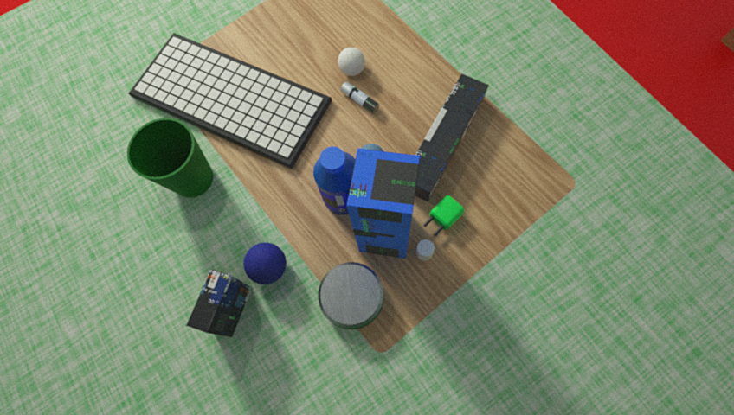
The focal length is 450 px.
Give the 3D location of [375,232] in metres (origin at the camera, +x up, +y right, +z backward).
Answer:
(-0.029, 0.010, -0.526)

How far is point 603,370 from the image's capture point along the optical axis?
573 millimetres

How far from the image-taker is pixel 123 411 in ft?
1.92

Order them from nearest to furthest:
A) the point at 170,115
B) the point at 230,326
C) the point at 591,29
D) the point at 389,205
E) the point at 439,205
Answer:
the point at 389,205
the point at 230,326
the point at 439,205
the point at 170,115
the point at 591,29

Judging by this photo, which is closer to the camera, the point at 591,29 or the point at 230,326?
the point at 230,326

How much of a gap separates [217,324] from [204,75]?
403 millimetres

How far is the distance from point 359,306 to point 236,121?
1.119 feet

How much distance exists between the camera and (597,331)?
0.59m

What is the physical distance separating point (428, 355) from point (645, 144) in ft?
1.45

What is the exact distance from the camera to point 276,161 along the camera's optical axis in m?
0.68

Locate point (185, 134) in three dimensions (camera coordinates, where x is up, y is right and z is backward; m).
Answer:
(0.100, -0.249, -0.624)

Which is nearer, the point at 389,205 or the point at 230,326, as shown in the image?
the point at 389,205

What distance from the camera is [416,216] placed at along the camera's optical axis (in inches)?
25.59

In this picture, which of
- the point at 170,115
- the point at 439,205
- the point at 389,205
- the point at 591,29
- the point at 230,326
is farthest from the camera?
the point at 591,29

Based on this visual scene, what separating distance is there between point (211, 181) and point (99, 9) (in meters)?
0.41

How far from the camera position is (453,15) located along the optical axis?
76.2cm

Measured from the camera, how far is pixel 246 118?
2.284 feet

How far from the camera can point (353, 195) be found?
1.489ft

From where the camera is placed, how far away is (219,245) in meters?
0.65

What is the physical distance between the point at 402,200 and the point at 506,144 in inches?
11.85

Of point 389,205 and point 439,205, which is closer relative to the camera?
point 389,205

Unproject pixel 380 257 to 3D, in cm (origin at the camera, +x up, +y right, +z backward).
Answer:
(-6.9, 1.9, -63.3)

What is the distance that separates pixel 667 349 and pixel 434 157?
0.39 metres
